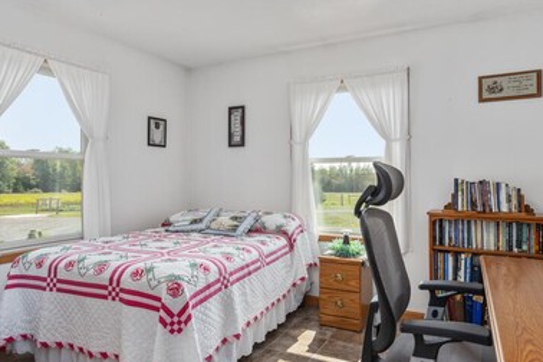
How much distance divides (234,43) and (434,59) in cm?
186

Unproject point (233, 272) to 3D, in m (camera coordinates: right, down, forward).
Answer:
(-0.25, 0.60, 2.49)

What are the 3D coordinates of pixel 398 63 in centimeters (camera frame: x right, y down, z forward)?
(117, -107, 351)

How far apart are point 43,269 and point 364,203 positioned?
2.02 m

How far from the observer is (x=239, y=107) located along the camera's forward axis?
14.0 feet

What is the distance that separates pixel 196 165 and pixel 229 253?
210cm

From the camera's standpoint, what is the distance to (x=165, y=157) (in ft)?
14.1

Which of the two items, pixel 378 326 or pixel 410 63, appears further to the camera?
pixel 410 63

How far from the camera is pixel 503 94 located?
3.12m

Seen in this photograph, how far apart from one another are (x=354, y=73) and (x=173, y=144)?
2.14m

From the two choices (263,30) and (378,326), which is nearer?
(378,326)

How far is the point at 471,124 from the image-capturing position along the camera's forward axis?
10.6 feet

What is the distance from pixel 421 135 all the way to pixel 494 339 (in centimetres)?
250

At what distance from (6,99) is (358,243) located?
3049 millimetres

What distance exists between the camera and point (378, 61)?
3597 millimetres

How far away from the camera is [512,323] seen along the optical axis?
126 cm

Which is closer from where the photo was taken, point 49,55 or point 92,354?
point 92,354

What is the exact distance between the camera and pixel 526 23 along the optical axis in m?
3.05

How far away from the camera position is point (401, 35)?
11.5ft

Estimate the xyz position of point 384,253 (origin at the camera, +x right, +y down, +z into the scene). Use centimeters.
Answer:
(49, 31, 163)

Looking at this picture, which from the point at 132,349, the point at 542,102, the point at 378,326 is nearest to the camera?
the point at 378,326

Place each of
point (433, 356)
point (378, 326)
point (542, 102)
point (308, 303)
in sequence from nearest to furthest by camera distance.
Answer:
point (433, 356) → point (378, 326) → point (542, 102) → point (308, 303)

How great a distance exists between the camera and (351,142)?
377 cm
